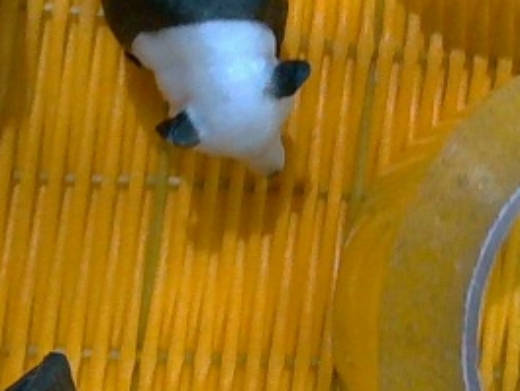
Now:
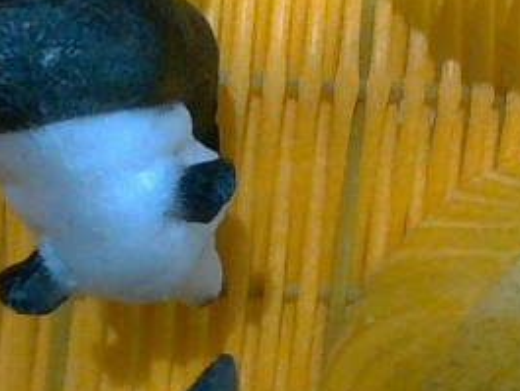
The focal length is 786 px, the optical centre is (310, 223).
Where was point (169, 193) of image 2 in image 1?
[268, 76]
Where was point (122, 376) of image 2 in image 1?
[201, 246]
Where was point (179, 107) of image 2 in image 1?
[271, 32]
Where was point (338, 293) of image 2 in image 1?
[356, 193]
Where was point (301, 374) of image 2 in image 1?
[329, 249]
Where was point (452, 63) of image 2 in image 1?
[436, 35]
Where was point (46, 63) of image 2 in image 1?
out of view
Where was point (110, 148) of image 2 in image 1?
[239, 42]
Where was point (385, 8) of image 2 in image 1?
out of view
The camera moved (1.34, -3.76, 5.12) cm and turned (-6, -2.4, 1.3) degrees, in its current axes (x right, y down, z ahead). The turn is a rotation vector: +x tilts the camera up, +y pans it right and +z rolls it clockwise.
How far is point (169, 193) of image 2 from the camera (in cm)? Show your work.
Same point in image 1: (268, 76)
Lens distortion: small
Corrected for the turn = (268, 76) rotated by (6, 2.4, -1.3) degrees = (296, -10)
Parallax in y = -10 − 193 = -203 px
Pixels from centre = -10 − 223 = -233 px
Depth = (focal length × move down − pixels from centre × move ahead) / parallax = (786 × (-3.76) − (-233) × 5.12) / (-203) = (-2955.36 − (-1192.96)) / (-203) = -1762.4 / (-203) = 8.7 cm
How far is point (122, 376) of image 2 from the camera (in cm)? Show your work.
Same point in image 1: (201, 246)
Lens distortion: small
Corrected for the turn = (201, 246) rotated by (6, 2.4, -1.3) degrees = (234, 166)
Parallax in y = 166 − 376 = -210 px
Pixels from centre = 166 − 223 = -57 px
Depth = (focal length × move down − pixels from centre × move ahead) / parallax = (786 × (-3.76) − (-57) × 5.12) / (-210) = (-2955.36 − (-291.84)) / (-210) = -2663.52 / (-210) = 12.7 cm
